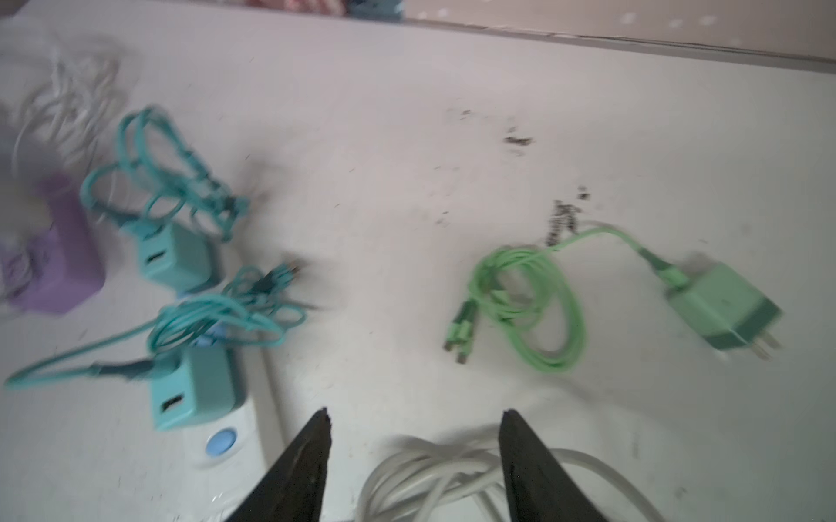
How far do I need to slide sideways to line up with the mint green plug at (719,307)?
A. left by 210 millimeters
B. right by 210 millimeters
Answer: B.
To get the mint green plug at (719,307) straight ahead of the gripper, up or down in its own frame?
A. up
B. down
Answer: B.
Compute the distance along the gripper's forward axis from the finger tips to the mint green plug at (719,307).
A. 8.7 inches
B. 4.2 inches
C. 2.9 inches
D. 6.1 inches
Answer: B.
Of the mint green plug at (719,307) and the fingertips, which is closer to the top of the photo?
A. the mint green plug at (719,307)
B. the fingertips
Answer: A.
